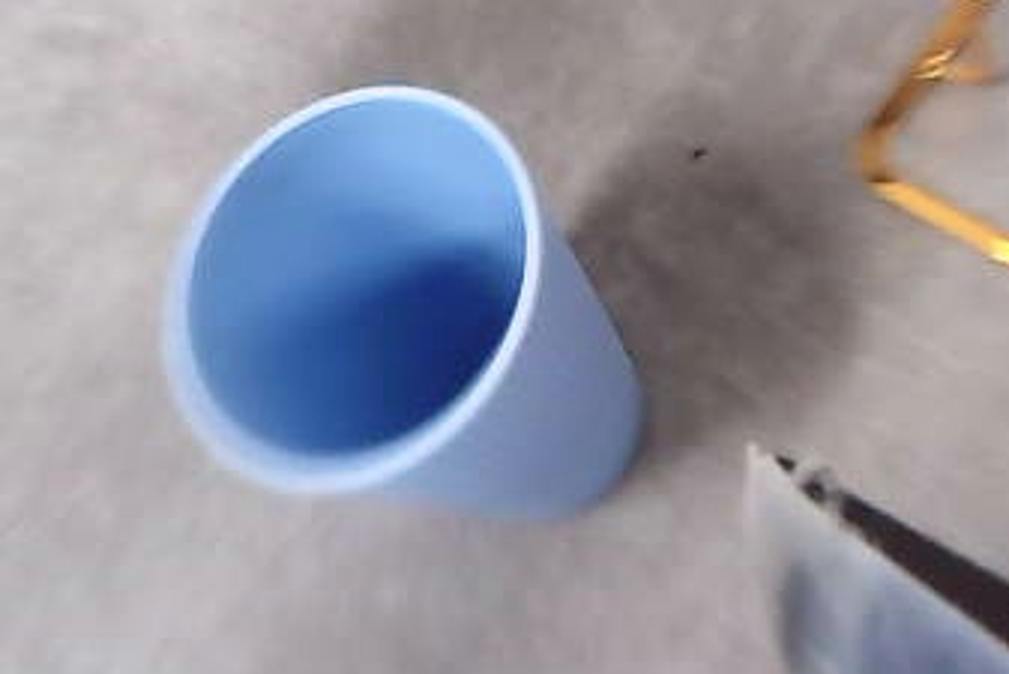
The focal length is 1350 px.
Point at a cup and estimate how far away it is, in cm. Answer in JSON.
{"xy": [384, 328], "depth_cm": 33.7}
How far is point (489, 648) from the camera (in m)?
0.331
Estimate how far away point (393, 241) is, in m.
0.322
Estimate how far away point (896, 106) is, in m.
0.336
